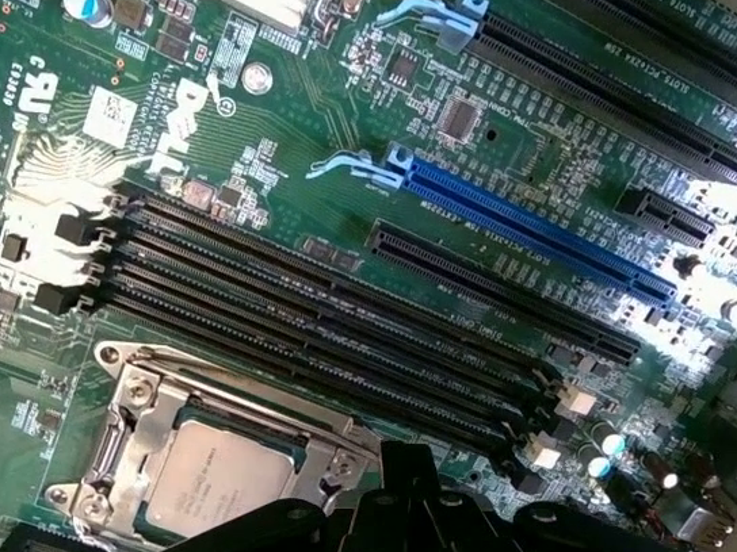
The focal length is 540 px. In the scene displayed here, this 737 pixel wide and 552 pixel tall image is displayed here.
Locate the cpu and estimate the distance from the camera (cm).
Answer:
[218,474], 16.6 cm

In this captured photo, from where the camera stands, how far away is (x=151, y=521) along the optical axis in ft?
0.557

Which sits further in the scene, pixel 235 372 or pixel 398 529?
pixel 235 372

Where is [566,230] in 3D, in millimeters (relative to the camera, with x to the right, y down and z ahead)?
(56, -13, 152)

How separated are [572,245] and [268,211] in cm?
8.7

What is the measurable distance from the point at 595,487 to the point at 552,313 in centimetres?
7.6

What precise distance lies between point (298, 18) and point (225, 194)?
0.050m

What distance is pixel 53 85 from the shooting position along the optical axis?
0.141m

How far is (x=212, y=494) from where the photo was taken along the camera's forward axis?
16.8 centimetres

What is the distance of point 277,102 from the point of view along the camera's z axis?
0.146 meters

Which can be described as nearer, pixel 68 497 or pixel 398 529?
pixel 398 529

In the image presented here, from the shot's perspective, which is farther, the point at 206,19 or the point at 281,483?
the point at 281,483

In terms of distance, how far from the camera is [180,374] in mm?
162

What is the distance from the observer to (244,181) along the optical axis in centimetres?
15.1

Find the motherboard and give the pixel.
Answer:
(270, 140)

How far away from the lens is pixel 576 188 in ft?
0.519

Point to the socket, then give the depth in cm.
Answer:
(132,410), 16.3 cm

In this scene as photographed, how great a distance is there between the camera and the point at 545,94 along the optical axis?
5.94 inches

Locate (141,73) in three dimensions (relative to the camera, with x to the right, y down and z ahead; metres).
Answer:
(-0.060, -0.054, 0.142)

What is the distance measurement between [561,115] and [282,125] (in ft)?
0.258
